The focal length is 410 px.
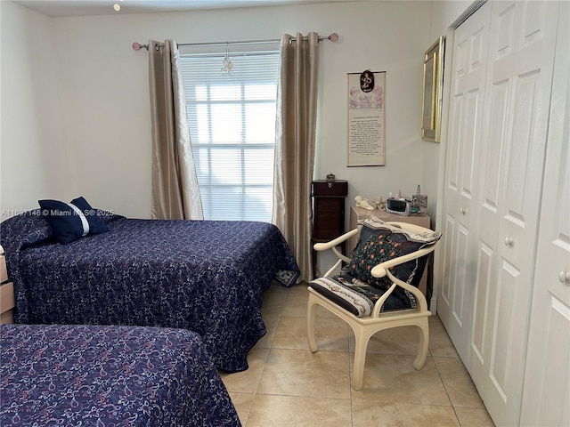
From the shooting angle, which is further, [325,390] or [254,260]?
[254,260]

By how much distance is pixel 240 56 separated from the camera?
3621mm

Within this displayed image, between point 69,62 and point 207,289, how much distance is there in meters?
2.79

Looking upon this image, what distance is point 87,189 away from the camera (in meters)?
4.02

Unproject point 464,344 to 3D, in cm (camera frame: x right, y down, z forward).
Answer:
(105, 77, 239)

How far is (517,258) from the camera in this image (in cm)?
168

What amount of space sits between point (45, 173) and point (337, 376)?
3.05 m

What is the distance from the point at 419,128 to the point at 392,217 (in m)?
0.93

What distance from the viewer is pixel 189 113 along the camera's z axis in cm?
379

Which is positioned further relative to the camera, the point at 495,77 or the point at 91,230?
the point at 91,230

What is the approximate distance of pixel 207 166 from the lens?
388cm

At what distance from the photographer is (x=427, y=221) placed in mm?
2992

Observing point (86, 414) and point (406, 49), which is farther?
point (406, 49)

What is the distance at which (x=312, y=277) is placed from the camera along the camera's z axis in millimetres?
3693

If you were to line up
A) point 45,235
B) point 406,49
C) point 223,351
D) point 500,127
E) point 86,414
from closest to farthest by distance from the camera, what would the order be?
point 86,414
point 500,127
point 223,351
point 45,235
point 406,49

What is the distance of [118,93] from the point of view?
3.81 metres

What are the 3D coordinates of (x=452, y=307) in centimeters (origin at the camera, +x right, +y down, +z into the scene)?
(108, 61, 264)

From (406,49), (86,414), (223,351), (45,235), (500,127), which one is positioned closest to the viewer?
(86,414)

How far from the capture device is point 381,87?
3479 millimetres

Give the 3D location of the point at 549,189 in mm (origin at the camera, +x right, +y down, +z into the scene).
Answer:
(918, -82, 1425)

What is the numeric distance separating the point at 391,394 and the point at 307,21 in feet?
9.56

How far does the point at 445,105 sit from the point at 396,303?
142 cm

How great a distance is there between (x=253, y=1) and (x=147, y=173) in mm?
1807
